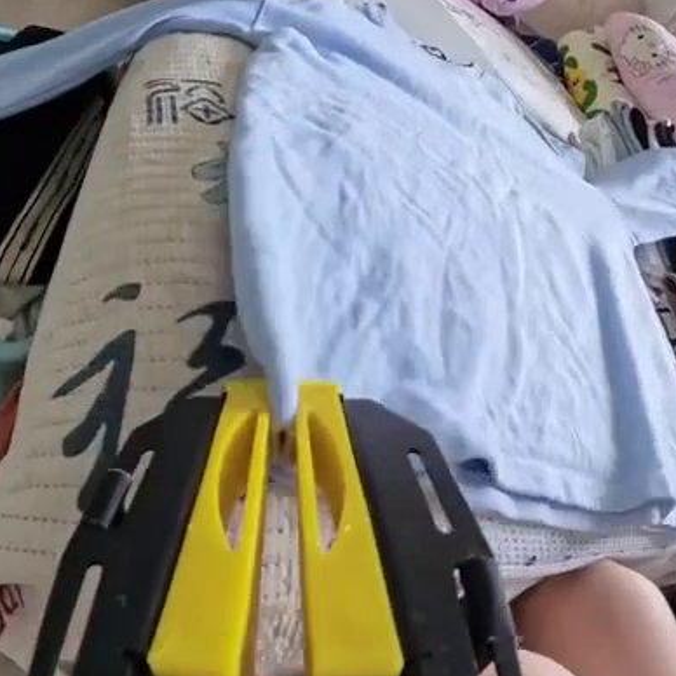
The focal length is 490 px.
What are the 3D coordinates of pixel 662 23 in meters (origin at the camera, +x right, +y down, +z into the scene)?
(1.641, -1.560, 1.857)

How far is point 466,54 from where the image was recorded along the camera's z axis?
2.935 feet

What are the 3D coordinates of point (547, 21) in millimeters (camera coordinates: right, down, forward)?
(1035, -1512, 1979)

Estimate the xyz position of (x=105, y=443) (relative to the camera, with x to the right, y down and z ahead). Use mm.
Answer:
(-89, 40, 172)

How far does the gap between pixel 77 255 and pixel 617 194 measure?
2.897 feet

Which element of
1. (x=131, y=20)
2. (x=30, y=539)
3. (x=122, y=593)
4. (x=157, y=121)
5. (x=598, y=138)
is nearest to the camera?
(x=122, y=593)

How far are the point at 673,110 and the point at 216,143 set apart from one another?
169.2 centimetres

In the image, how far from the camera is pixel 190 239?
0.240 meters

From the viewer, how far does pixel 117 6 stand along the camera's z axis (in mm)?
1256

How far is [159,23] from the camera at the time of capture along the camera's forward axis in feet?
1.325

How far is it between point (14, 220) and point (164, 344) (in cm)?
37.7

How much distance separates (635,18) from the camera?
1476 millimetres

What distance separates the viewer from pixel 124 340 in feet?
0.660

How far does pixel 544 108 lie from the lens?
3.504 feet

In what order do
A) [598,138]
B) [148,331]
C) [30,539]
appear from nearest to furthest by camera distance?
[30,539]
[148,331]
[598,138]

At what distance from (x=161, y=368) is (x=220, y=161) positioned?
0.156 m

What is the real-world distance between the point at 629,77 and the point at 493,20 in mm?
578

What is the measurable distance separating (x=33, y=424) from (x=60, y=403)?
1.7cm

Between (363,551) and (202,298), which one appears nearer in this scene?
(363,551)

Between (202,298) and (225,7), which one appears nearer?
(202,298)

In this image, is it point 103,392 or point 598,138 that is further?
point 598,138

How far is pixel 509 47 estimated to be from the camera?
4.736 feet

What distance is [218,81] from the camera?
1.160ft
